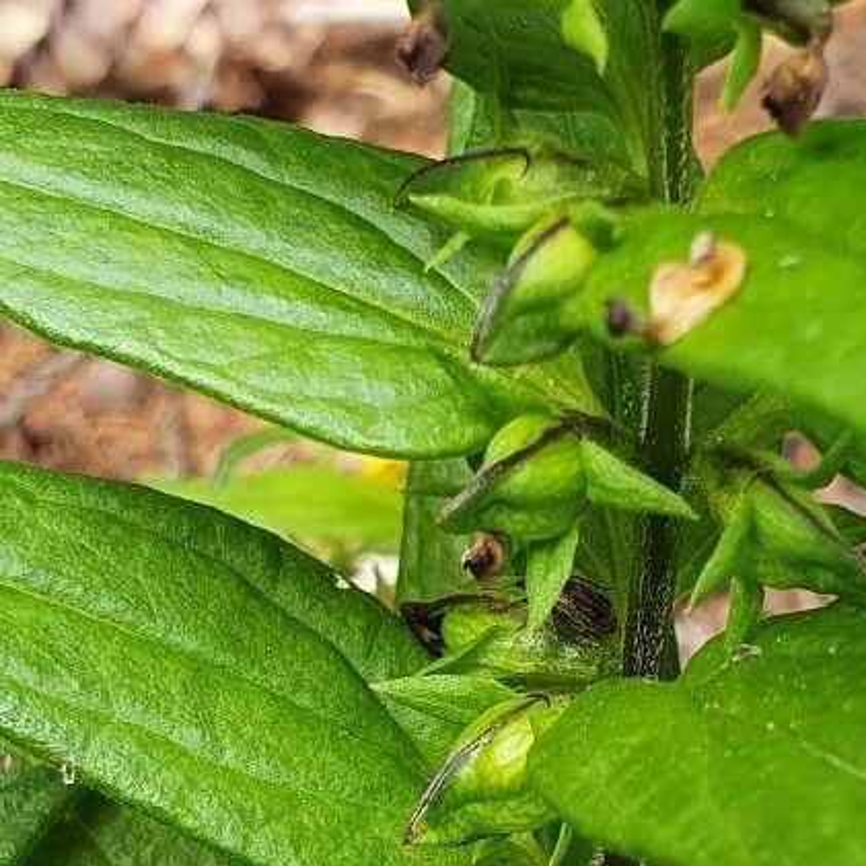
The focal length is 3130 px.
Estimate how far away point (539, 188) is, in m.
0.172
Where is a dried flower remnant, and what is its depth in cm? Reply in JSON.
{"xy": [694, 289], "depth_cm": 15.5}
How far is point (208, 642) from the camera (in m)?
0.197
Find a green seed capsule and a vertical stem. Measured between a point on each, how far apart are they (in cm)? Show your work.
Green seed capsule: at (486, 778), depth ≈ 17.8 cm
Vertical stem: at (651, 535), depth ≈ 18.7 cm
Difference in the image plane ≈ 1.7 cm
Depth difference = 18.7 - 17.8 = 0.9 cm
Total distance = sqrt(difference in the image plane^2 + depth difference^2) = sqrt(1.7^2 + 0.9^2) = 1.9 cm
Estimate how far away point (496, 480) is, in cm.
17.2
